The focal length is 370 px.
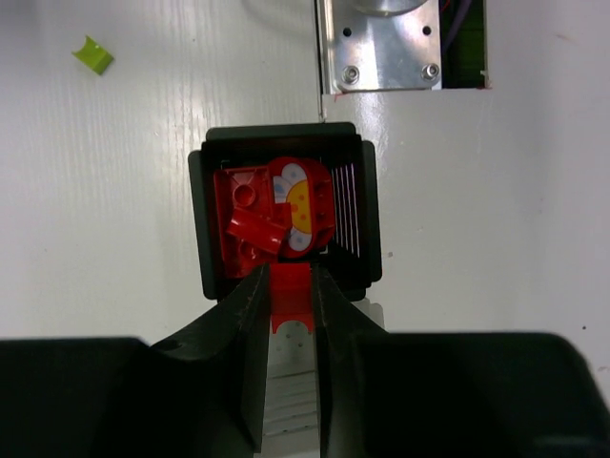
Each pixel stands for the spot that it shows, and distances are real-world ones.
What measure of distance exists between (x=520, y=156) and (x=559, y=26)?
105mm

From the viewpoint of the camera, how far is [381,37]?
262mm

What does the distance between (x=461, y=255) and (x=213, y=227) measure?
0.209 m

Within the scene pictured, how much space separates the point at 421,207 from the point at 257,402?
22.1 cm

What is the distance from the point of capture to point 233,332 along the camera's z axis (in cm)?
8.4

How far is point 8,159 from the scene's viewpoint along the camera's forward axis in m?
0.247

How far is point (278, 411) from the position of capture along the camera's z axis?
0.230m

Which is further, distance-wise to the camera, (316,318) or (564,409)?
(316,318)

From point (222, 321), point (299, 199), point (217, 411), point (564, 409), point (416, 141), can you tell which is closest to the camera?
point (564, 409)

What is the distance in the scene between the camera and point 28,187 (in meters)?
0.250

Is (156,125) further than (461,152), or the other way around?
(461,152)

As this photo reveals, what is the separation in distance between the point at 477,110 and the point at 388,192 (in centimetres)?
9.6

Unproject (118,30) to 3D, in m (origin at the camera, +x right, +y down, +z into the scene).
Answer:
(-0.128, -0.134, 0.249)

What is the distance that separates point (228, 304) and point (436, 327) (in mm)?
243

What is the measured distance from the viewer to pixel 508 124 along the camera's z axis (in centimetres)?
29.4

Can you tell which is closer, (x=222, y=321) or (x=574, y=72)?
(x=222, y=321)

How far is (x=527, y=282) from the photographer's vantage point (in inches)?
12.20

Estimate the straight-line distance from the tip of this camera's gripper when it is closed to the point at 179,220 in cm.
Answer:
14.8

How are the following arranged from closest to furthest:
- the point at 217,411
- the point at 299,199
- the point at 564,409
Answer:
the point at 564,409 → the point at 217,411 → the point at 299,199

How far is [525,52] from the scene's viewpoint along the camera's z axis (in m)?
0.290

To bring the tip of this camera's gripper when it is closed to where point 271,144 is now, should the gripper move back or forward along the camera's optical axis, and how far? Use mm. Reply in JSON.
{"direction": "forward", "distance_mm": 37}

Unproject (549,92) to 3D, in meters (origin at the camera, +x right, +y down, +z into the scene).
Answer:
(0.193, -0.110, 0.296)

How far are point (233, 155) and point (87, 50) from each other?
0.139 m

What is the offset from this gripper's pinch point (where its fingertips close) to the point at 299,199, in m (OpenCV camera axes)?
(0.001, -0.036, 0.079)

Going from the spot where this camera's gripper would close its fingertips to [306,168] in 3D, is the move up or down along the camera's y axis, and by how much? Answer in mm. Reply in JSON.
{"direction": "up", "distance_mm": 55}

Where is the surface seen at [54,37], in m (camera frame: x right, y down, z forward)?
(-0.167, -0.126, 0.244)

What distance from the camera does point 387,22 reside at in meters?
0.261
